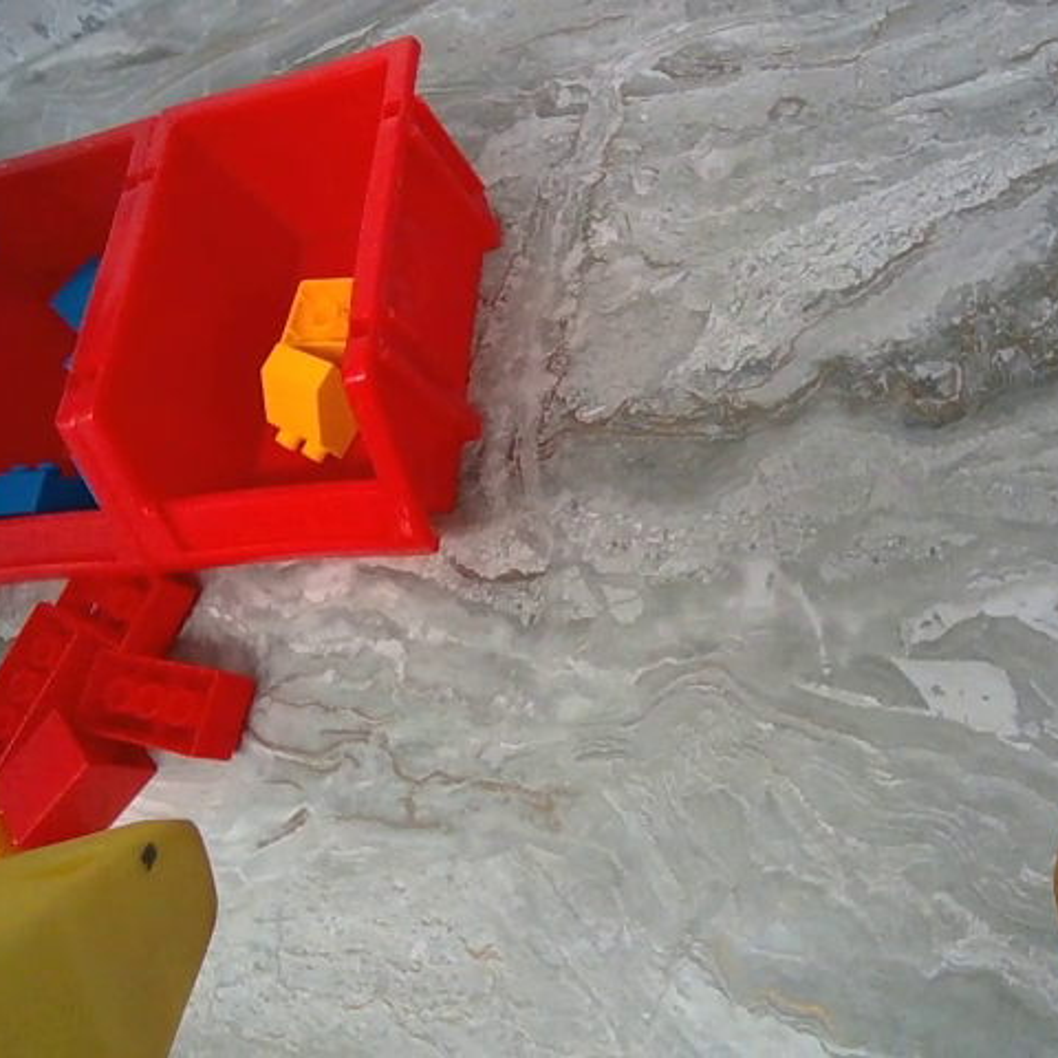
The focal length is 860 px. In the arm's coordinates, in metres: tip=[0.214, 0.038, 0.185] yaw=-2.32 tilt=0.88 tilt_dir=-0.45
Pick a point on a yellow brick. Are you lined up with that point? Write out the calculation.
Yellow brick: pixel (318, 329)
Where the gripper would land if lowered vertically: (838, 864)
Offset right in the image ~ -0.182 m
Offset up in the image ~ 0.206 m
Image right, in the arm's axes = (cos(yaw), sin(yaw)) = (cos(-2.32), sin(-2.32)) = (-0.681, -0.732)
Image up, in the arm's axes = (-sin(yaw), cos(yaw)) = (0.732, -0.681)
Move = offset right * image right + offset up * image up = -0.182 * (-0.681, -0.732) + 0.206 * (0.732, -0.681) = (0.275, -0.007) m
New position = tip + move = (0.214, 0.038) + (0.275, -0.007) = (0.489, 0.031) m
Distance to move = sqrt(0.275**2 + (-0.007)**2) = 0.275 m
Lined up (within 0.02 m)? 0.275 >= 0.02, so no
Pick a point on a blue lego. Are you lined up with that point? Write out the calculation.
Blue lego: pixel (29, 490)
Where the gripper would land if lowered vertically: (838, 864)
Offset right in the image ~ -0.316 m
Offset up in the image ~ 0.153 m
Image right, in the arm's axes = (cos(yaw), sin(yaw)) = (cos(-2.32), sin(-2.32)) = (-0.681, -0.732)
Image up, in the arm's axes = (-sin(yaw), cos(yaw)) = (0.732, -0.681)
Move = offset right * image right + offset up * image up = -0.316 * (-0.681, -0.732) + 0.153 * (0.732, -0.681) = (0.327, 0.127) m
New position = tip + move = (0.214, 0.038) + (0.327, 0.127) = (0.541, 0.165) m
Distance to move = sqrt(0.327**2 + 0.127**2) = 0.351 m
Lined up (within 0.02 m)? 0.351 >= 0.02, so no
